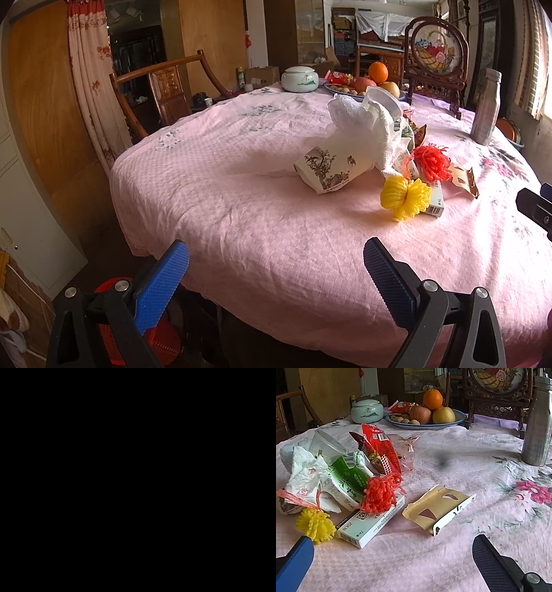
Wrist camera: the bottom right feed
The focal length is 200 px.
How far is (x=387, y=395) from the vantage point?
250.4 cm

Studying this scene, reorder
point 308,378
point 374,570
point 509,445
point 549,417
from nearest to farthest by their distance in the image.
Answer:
point 374,570, point 549,417, point 509,445, point 308,378

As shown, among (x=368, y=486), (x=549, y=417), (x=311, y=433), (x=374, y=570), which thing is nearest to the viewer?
(x=374, y=570)

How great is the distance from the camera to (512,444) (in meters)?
0.53

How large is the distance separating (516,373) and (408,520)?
0.64 metres

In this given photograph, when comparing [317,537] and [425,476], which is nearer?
[317,537]

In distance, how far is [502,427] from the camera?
687 mm

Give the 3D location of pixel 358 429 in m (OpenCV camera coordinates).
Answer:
(-0.199, -0.186, 0.680)

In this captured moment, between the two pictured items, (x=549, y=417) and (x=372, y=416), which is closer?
(x=549, y=417)

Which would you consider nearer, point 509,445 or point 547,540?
point 547,540

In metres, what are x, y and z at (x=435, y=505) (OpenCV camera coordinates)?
(0.031, 0.036, 0.277)

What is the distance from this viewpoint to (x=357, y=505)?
257 mm

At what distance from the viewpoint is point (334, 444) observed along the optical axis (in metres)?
0.26

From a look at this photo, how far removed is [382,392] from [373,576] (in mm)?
2773

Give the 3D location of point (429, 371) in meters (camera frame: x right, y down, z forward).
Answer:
(0.303, -1.923, 3.129)

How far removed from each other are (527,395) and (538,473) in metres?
0.35

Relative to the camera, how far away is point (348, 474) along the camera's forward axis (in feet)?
0.85

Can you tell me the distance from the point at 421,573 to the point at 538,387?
0.45 meters

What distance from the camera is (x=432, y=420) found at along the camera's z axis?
67.9cm

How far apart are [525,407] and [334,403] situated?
2.31m

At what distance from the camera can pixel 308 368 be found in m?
1.75

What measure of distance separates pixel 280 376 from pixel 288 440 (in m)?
3.93

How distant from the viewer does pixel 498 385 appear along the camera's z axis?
59.8cm
